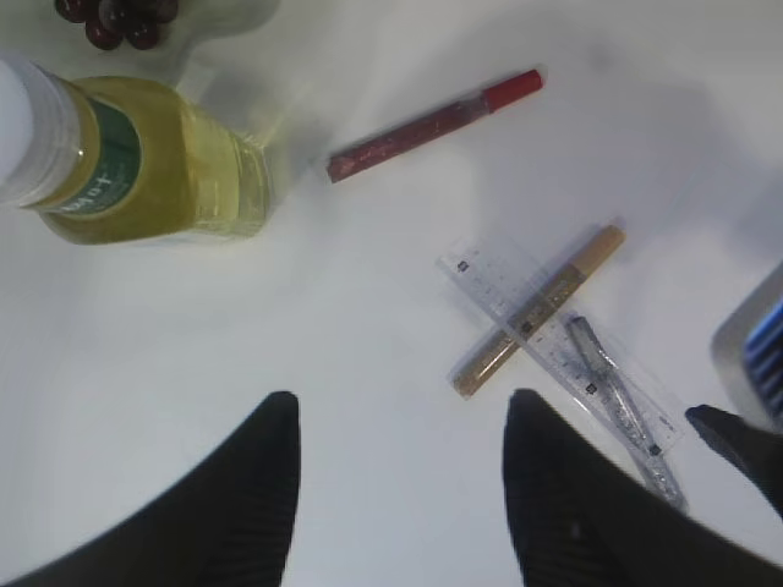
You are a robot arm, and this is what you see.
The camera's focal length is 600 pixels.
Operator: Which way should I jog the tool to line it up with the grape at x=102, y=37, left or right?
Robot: From what I can see, left.
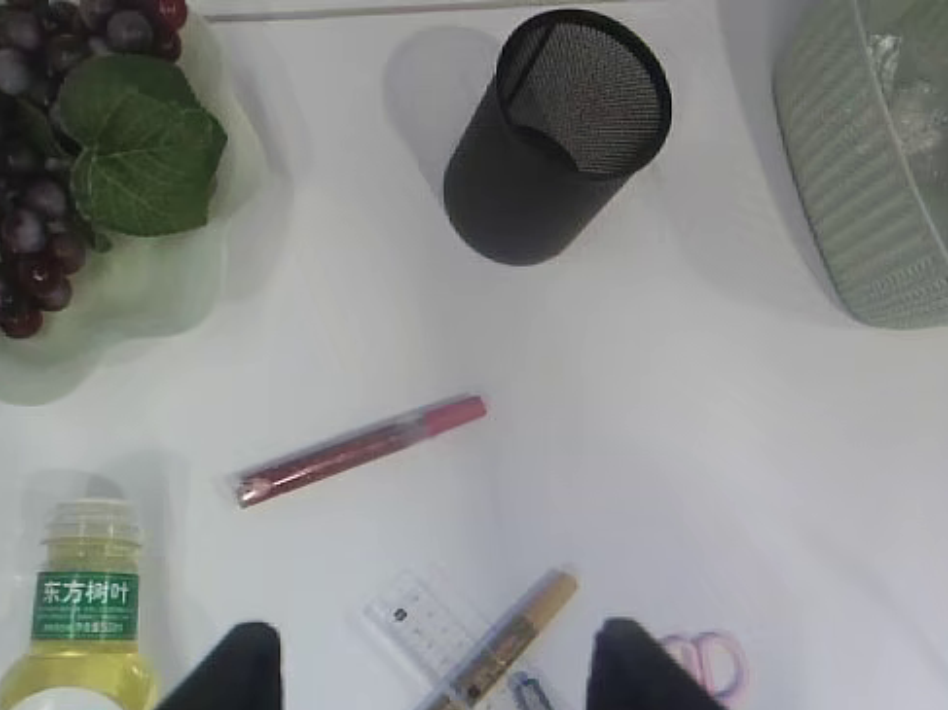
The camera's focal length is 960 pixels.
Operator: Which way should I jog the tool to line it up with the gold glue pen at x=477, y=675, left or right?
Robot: From what I can see, right.
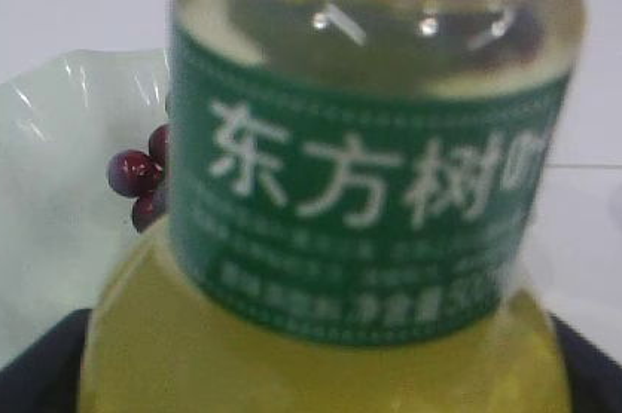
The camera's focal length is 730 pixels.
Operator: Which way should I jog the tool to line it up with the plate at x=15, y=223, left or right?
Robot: From what I can see, left.
